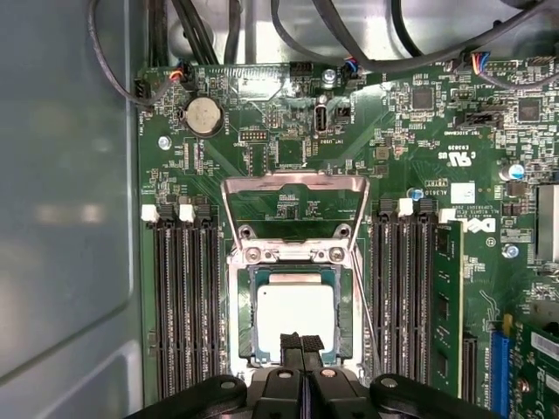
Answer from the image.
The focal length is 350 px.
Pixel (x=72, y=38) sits 14.6 cm from the camera.
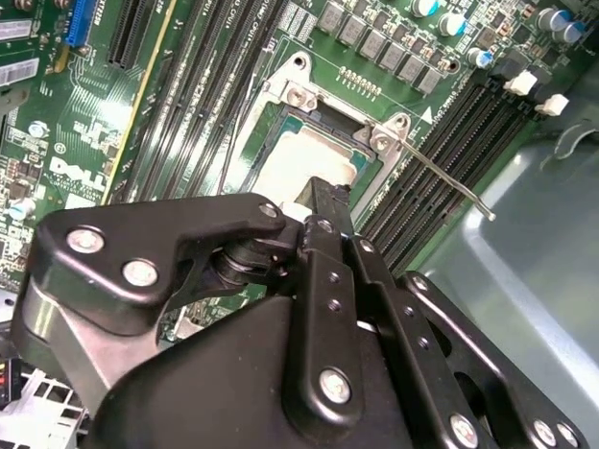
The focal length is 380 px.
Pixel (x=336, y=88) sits 17.3 cm from the camera.
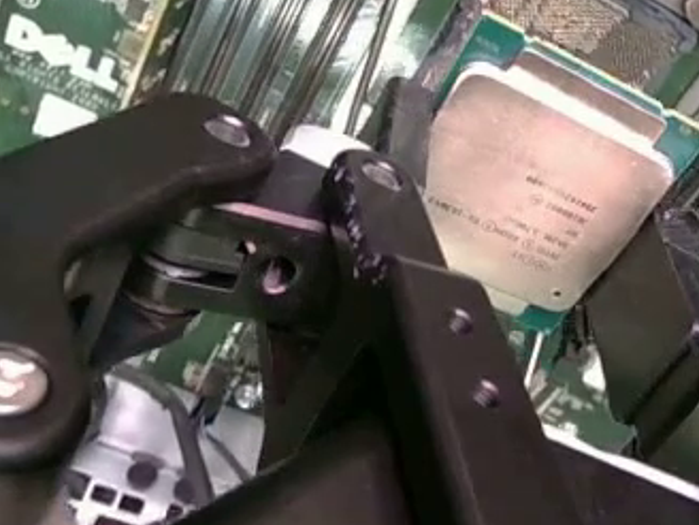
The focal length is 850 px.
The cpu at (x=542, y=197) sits 14.4 cm from the camera.
